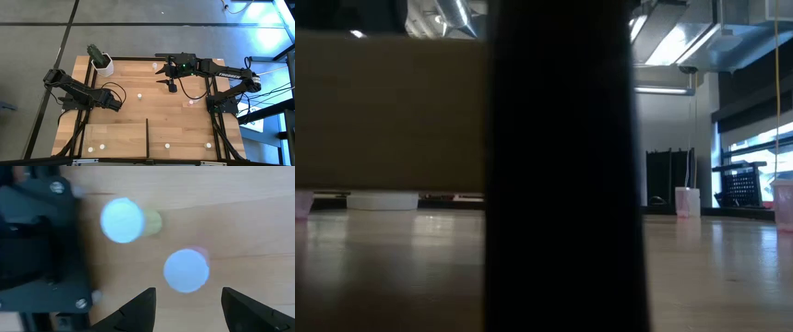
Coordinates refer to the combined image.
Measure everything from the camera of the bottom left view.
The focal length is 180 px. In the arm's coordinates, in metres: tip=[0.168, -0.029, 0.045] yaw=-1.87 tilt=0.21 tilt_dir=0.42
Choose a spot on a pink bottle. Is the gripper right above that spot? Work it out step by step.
Pink bottle: pixel (186, 271)
Spot straight below the gripper: (188, 296)
Gap right in the image ≈ -0.001 m
Gap up in the image ≈ 0.016 m
Image right, in the arm's axes = (cos(yaw), sin(yaw)) = (cos(-1.87), sin(-1.87)) = (-0.295, -0.956)
Image up, in the arm's axes = (-sin(yaw), cos(yaw)) = (0.956, -0.295)
Move = gap right × image right + gap up × image up = -0.001 × (-0.295, -0.956) + 0.016 × (0.956, -0.295) = (0.016, -0.004) m
Target = tip + move = (0.168, -0.029) + (0.016, -0.004) = (0.184, -0.033) m
Length of the move = √(0.016² + (-0.004)²) = 0.016 m
Lined up (within 0.02 m)? 0.016 < 0.02, so yes
